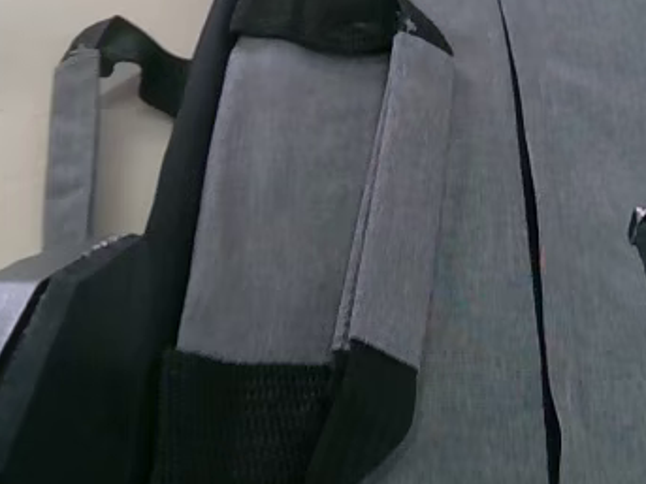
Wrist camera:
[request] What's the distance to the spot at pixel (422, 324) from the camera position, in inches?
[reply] Around 6.4 in
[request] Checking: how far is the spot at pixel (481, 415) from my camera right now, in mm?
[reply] Around 155 mm
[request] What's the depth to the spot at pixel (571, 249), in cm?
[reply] Around 18.8 cm
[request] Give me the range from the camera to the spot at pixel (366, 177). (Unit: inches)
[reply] Around 7.4 in
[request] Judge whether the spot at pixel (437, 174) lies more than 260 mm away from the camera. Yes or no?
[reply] No
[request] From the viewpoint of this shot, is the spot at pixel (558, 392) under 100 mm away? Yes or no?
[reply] No
